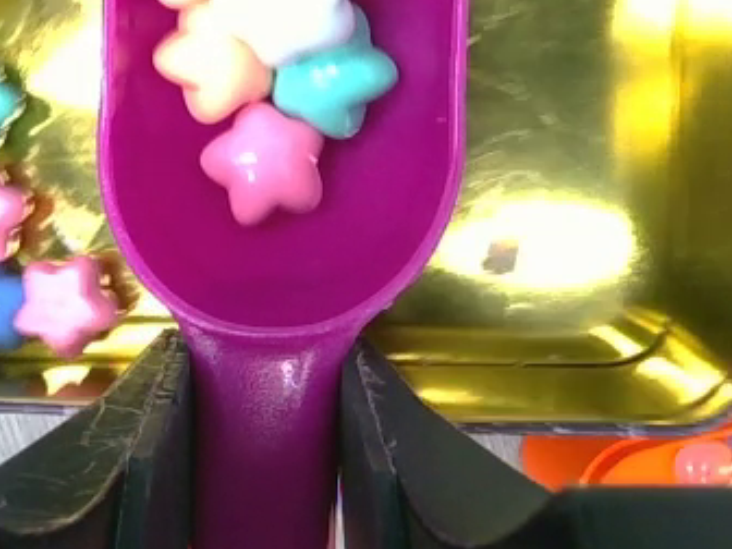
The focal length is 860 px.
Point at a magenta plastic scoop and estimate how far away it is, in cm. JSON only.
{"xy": [271, 299], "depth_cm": 13.1}
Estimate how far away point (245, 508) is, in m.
0.126
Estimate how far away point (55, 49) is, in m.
0.203
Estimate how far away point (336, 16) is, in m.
0.137
